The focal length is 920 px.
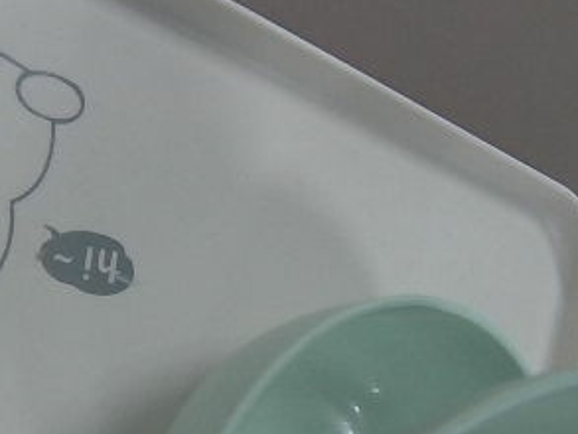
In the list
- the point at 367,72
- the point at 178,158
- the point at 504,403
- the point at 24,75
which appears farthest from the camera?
the point at 367,72

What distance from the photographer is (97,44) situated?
0.779ft

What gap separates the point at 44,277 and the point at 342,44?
0.402 ft

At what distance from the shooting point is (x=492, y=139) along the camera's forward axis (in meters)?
0.334

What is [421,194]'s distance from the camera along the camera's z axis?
1.017 ft

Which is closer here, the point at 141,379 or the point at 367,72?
the point at 141,379

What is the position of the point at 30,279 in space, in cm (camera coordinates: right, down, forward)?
(-6.5, 1.5, 22.4)

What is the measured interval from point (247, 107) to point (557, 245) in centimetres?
14.6

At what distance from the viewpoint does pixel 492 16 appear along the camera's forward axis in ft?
1.098

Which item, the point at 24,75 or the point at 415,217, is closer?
the point at 24,75

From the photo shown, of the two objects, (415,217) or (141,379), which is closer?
(141,379)

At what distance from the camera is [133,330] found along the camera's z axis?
24.3 centimetres

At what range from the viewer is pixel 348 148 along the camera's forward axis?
291mm

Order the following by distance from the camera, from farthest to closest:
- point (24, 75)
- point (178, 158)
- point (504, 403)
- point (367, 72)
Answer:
1. point (367, 72)
2. point (178, 158)
3. point (24, 75)
4. point (504, 403)

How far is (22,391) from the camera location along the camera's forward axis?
0.222 meters

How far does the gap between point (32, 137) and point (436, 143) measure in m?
0.141

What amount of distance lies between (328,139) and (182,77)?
0.054 m

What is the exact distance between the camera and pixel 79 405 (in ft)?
0.762

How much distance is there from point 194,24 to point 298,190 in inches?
2.31

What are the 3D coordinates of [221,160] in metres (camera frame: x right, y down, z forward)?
(-0.019, -0.016, 0.261)

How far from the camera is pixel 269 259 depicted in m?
0.271

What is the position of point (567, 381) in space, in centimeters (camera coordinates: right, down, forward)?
(5.3, 3.2, 18.1)

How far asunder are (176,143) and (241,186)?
25 mm
